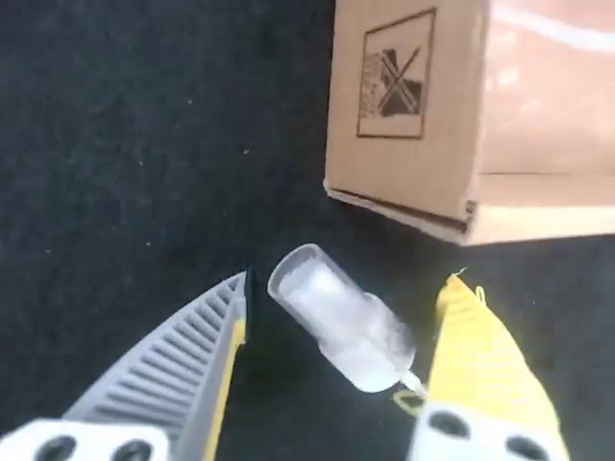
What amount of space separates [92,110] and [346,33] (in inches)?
2.69

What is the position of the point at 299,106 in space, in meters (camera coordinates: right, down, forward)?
(0.001, -0.035, 0.126)

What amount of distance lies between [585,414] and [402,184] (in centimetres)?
18.8

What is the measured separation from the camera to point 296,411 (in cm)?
14.5

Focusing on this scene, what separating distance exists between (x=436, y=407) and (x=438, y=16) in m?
0.072

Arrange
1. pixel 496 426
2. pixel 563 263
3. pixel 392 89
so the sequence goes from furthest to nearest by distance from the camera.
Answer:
pixel 563 263 → pixel 392 89 → pixel 496 426

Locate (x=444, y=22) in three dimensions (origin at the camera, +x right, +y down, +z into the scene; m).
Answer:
(0.028, -0.038, 0.081)

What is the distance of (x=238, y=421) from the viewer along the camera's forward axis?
13.8 cm

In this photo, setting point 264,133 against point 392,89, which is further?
point 264,133

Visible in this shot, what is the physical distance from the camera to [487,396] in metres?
0.084

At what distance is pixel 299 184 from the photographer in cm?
13.1

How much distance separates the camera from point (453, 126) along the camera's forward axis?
8.0 centimetres

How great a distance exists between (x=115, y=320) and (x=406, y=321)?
9.6 cm

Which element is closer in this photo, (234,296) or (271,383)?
(234,296)

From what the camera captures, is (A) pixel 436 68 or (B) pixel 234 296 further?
(B) pixel 234 296

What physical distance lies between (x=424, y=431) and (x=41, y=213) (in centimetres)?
9.8

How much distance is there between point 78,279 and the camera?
113mm

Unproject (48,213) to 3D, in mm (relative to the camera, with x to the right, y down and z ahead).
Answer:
(-61, -3, 107)

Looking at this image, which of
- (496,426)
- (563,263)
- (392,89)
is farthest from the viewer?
(563,263)

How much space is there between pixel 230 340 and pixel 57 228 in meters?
0.051

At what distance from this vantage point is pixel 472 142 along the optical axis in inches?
2.99

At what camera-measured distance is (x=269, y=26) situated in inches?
4.67

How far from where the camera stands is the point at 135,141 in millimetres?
112
